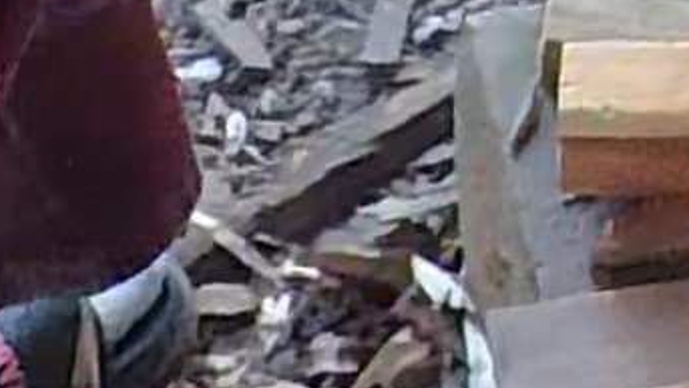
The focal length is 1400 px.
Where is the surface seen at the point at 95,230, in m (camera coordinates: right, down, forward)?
(-0.074, 0.011, 0.430)

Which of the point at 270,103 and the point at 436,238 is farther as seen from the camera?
the point at 270,103

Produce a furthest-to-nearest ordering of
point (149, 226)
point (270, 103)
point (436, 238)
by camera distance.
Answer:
point (270, 103)
point (436, 238)
point (149, 226)

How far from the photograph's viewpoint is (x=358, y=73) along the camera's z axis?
0.680m

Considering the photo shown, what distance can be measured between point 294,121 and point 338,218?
64mm

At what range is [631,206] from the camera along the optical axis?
0.474 meters

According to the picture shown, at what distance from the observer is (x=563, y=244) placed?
49.2cm

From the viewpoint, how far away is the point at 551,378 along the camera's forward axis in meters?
0.455

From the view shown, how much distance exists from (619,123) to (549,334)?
7.3 cm

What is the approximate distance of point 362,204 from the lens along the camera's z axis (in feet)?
2.083

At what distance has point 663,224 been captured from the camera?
0.470m

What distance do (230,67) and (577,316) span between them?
0.291 m

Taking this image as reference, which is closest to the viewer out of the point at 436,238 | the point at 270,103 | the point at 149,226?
the point at 149,226

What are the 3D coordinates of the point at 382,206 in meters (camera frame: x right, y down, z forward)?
(0.017, 0.005, 0.631)

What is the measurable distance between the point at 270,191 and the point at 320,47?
3.21 inches

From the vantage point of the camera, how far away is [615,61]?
44.6 centimetres

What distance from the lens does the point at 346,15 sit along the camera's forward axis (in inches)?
27.27

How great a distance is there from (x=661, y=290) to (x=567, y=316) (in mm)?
33

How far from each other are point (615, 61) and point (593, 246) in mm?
72

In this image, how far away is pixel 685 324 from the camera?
1.487 ft

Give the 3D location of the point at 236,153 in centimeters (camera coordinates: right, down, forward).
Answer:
(-5.1, -1.9, 67.3)
